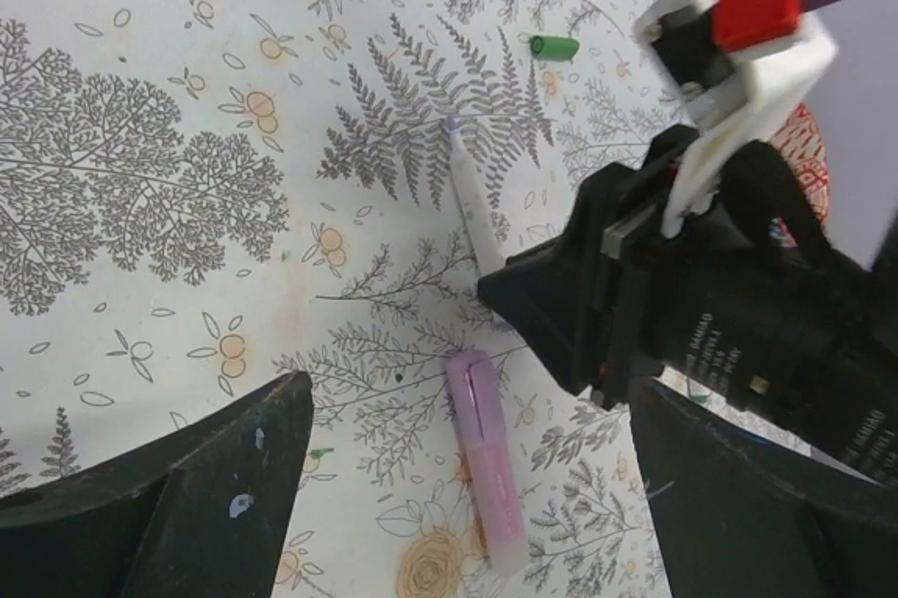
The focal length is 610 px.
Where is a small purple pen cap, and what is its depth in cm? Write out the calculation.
Position in the image: (472, 375)
Edges: (471, 466), (509, 458)
Span in pixels = √((509 − 471)² + (466 − 458)²) = 39 px
Actual span ≈ 2.0 cm
Depth = focal length × actual span ÷ span in pixels = 610 × 2.0 ÷ 39 = 31.3 cm
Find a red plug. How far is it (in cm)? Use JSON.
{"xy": [759, 7], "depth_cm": 14.3}
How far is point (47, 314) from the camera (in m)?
0.193
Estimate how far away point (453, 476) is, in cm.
30.5
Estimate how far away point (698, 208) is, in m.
0.203
